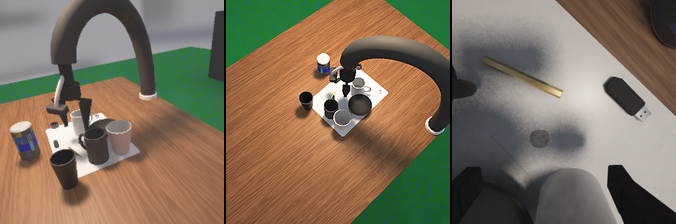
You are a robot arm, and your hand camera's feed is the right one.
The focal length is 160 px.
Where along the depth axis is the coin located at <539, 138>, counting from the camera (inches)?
6.0
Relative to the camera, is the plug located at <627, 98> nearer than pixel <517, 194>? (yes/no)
Yes.
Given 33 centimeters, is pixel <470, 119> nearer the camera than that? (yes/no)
Yes.
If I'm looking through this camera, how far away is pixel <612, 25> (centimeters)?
14.0
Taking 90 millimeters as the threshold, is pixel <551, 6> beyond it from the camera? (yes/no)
Yes.
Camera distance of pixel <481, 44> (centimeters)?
13.7
